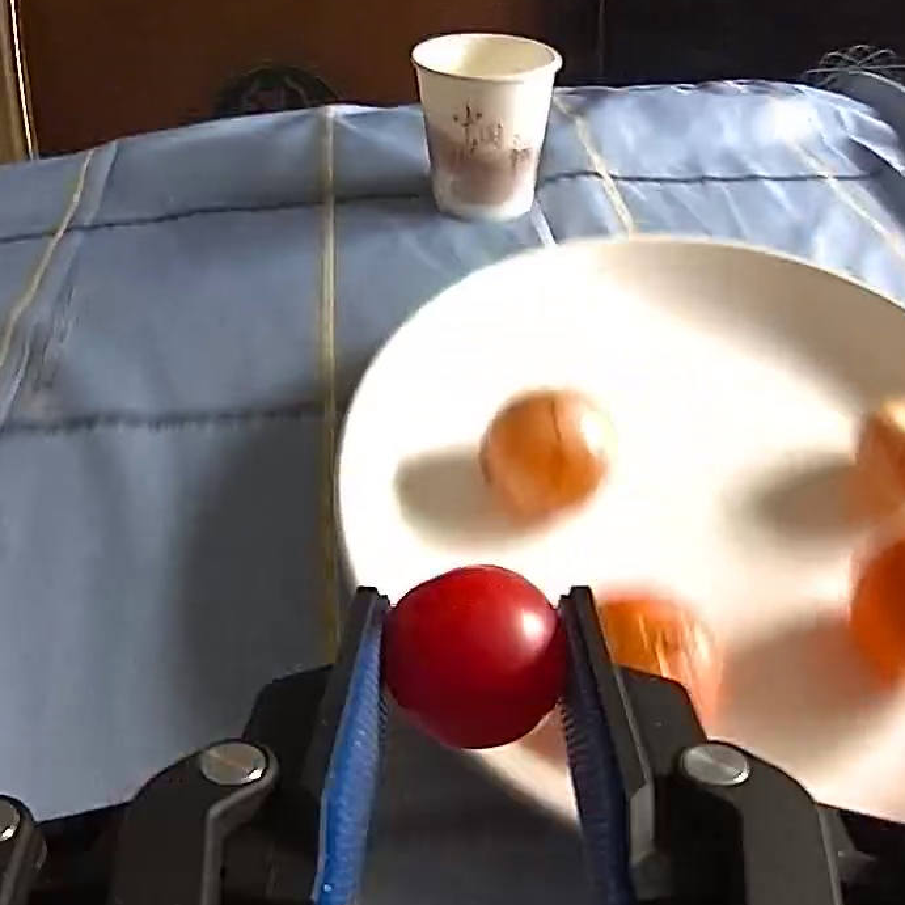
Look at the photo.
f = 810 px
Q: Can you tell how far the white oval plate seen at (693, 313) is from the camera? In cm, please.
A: Approx. 32.8 centimetres
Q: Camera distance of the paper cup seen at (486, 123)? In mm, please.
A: Approx. 369 millimetres
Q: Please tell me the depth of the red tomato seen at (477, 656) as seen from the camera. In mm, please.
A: Approx. 106 millimetres
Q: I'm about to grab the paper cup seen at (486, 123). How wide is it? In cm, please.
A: Approx. 6.1 centimetres
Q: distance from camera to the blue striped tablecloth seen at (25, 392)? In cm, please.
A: Approx. 30.8 centimetres
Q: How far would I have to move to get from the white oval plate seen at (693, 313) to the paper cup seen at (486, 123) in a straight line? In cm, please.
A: Approx. 13.6 centimetres
